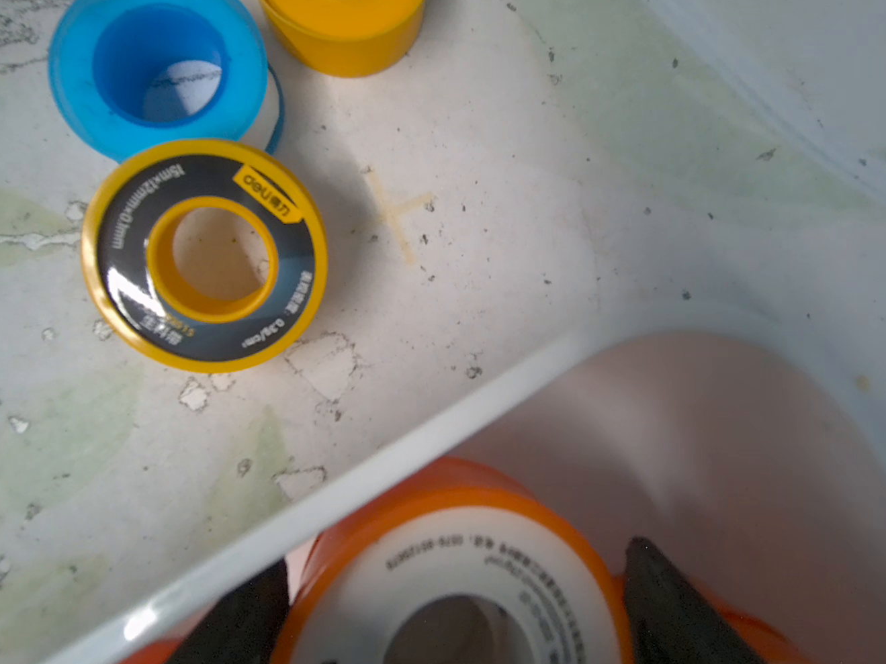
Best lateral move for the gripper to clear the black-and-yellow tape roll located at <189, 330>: right.
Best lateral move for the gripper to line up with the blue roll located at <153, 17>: left.
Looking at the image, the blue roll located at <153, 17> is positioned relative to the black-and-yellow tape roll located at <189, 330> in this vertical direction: up.
